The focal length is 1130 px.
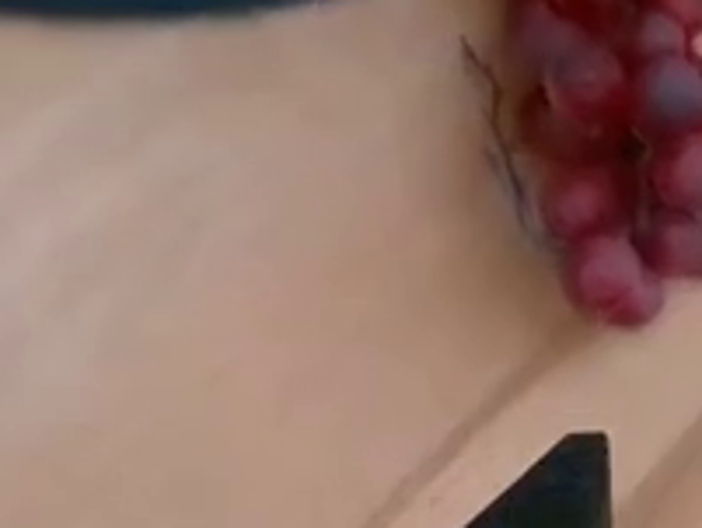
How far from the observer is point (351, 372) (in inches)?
11.16

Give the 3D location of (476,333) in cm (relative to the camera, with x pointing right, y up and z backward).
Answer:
(3.3, -1.8, -29.3)

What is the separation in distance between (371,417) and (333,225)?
48 millimetres

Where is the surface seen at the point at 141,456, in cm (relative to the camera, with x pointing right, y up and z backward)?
(-4.5, -4.3, -26.9)

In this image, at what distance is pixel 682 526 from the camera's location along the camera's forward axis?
30.0cm

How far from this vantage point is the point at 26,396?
10.43 inches

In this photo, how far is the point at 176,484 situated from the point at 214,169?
7.3 cm

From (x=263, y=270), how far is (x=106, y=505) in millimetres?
63

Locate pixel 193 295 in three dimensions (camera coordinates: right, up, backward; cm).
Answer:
(-3.5, -0.7, -27.7)

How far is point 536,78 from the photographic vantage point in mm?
302

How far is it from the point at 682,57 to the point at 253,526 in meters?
0.148

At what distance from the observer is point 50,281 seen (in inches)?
10.60

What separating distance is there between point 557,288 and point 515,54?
62 mm

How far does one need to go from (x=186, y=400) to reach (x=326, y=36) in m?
0.095

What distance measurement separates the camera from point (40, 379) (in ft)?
0.872

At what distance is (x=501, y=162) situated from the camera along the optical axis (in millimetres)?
294

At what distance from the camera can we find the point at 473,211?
29.7 centimetres

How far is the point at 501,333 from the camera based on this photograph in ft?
0.966
